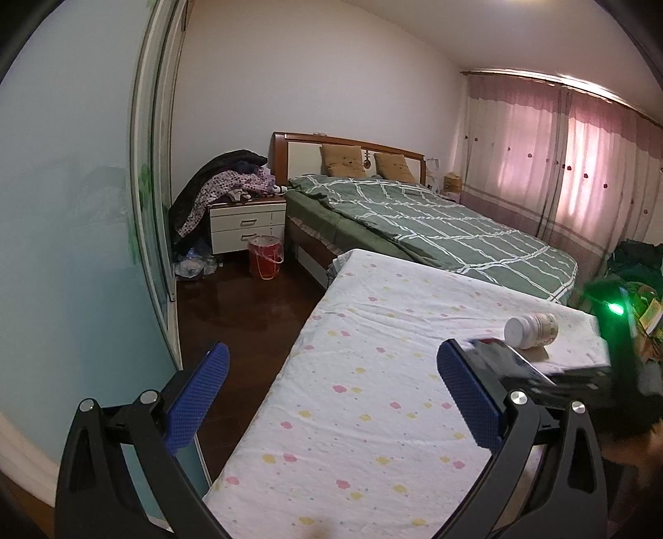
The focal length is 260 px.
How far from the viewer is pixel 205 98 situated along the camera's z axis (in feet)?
5.04

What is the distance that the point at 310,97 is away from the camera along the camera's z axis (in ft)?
6.38

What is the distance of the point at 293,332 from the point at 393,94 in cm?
267.4

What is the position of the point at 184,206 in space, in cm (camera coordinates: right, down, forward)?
(-108.7, -50.7, 164.0)

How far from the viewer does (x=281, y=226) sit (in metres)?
1.93

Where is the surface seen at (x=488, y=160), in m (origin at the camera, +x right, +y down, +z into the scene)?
(2.082, -1.482, 2.603)

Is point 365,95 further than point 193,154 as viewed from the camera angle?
Yes

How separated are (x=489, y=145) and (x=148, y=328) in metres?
3.74

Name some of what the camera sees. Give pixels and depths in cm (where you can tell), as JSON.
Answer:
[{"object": "white nightstand", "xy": [248, 228], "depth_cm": 181.4}, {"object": "green-quilted bed", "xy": [435, 224], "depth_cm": 154.9}, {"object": "red bin", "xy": [265, 258], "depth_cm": 173.9}, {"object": "sliding wardrobe door", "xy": [83, 248]}]

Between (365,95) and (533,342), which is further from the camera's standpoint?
(365,95)

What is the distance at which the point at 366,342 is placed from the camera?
0.26 metres

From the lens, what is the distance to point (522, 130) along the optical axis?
2.06m

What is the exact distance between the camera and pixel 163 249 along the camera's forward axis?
49.38 inches

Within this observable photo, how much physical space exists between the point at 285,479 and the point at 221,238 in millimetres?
1829

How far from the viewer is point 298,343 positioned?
0.839 ft

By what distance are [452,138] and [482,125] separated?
522mm

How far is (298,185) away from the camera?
6.660 ft

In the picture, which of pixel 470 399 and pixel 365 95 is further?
pixel 365 95
